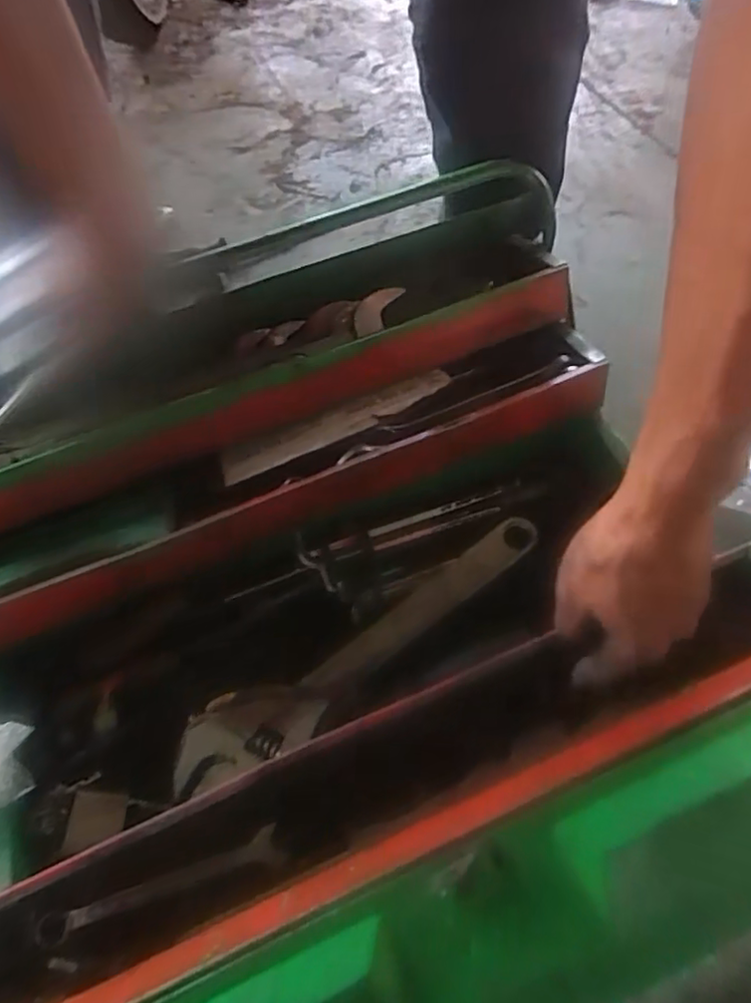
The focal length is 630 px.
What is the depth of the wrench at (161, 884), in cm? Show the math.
Edge pixels: (37, 942), (275, 844)
Physical span across the view ≈ 15.6 cm
Span in pixels = √((275 − 37)² + (942 − 844)²) = 257 px
Depth = focal length × physical span / span in pixels = 630 × 15.6 / 257 = 38.2 cm
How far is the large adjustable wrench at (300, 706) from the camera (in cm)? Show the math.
Edge pixels: (176, 765), (537, 541)
Physical span across the view ≈ 35.4 cm
Span in pixels = √((537 − 176)² + (765 − 541)²) = 425 px
Depth = focal length × physical span / span in pixels = 630 × 35.4 / 425 = 52.5 cm
